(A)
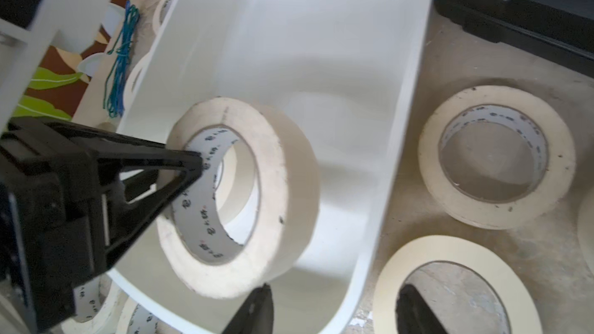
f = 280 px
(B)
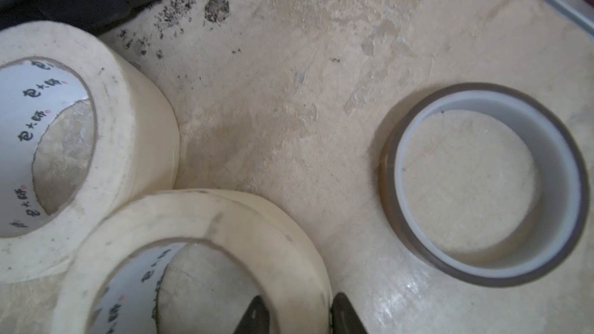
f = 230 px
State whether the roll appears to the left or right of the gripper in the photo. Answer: left
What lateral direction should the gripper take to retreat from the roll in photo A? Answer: left
